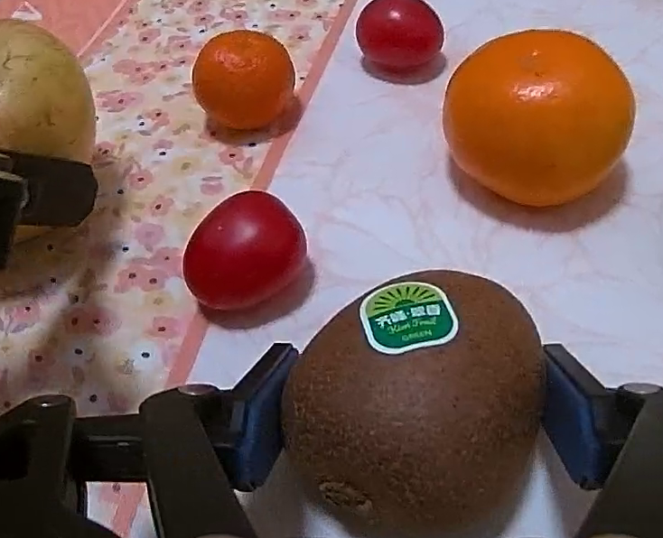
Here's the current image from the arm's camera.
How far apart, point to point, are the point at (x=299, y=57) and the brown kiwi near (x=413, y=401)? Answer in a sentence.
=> The distance of the point at (x=299, y=57) from the brown kiwi near (x=413, y=401) is about 7.3 inches.
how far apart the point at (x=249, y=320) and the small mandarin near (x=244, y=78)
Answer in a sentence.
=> distance from the point at (x=249, y=320) to the small mandarin near (x=244, y=78) is roughly 3.3 inches
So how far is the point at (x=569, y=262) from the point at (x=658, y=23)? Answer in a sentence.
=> Measured in 3D, the distance from the point at (x=569, y=262) to the point at (x=658, y=23) is 5.8 inches.
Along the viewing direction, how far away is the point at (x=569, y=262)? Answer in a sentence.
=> Looking through the camera, the point at (x=569, y=262) is about 7.4 inches away.
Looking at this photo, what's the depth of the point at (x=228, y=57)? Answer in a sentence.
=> In camera coordinates, the point at (x=228, y=57) has a depth of 8.6 inches.
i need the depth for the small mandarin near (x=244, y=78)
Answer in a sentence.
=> The photo places the small mandarin near (x=244, y=78) at a depth of 8.6 inches.
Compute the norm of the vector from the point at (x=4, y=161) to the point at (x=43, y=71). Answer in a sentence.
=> The segment joining the point at (x=4, y=161) and the point at (x=43, y=71) has a length of 1.8 inches.
